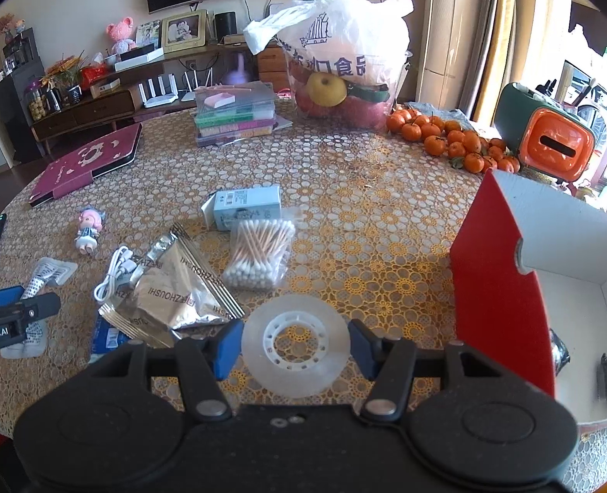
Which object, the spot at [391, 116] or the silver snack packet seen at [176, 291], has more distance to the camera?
The spot at [391, 116].
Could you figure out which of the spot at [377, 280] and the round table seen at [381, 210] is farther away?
The round table seen at [381, 210].
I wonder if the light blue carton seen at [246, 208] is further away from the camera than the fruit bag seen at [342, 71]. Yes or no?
No.
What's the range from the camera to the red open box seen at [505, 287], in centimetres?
15.9 centimeters.
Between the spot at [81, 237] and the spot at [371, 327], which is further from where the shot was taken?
The spot at [81, 237].
